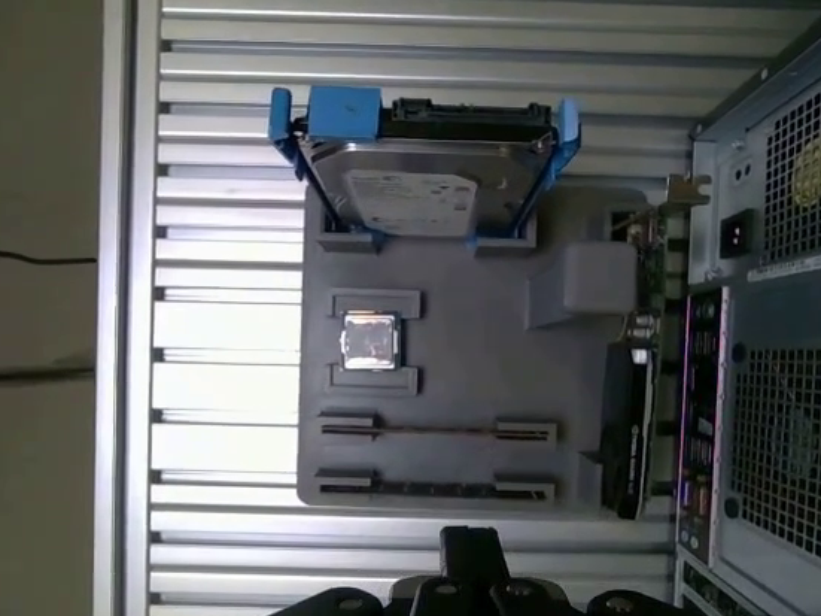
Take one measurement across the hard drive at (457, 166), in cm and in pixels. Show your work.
Actual size ≈ 11.3 cm
Edges: (287, 156), (558, 173)
Size in pixels = √((558 - 287)² + (173 - 156)²) = 272 px
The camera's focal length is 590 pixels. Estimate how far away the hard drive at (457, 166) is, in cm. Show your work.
Distance = focal length · actual size / size in pixels = 590 · 11.3 / 272 = 24.5 cm
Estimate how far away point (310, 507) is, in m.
0.378
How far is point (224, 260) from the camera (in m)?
0.376
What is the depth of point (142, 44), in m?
0.375
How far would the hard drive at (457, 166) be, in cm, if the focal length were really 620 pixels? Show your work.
Distance = focal length · actual size / size in pixels = 620 · 11.3 / 272 = 25.8 cm
